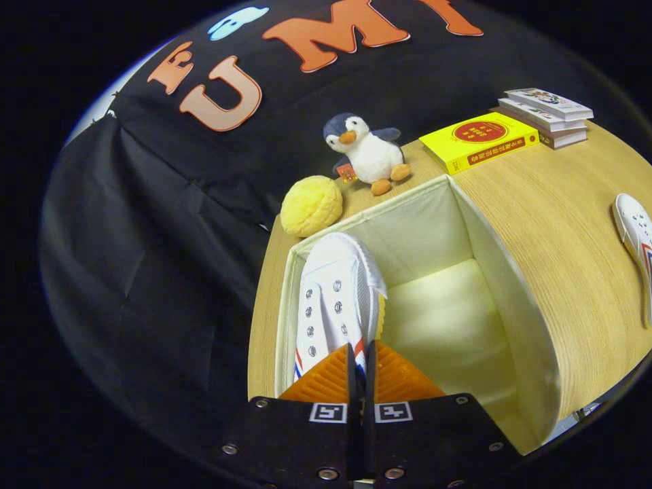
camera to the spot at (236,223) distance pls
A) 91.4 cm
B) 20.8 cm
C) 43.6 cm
A
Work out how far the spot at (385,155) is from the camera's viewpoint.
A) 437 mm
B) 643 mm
A
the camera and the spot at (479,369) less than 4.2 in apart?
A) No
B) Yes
A
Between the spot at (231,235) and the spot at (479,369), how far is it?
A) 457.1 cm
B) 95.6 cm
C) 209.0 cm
B
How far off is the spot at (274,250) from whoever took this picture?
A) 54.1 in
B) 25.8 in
B
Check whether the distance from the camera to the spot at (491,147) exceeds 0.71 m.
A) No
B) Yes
A
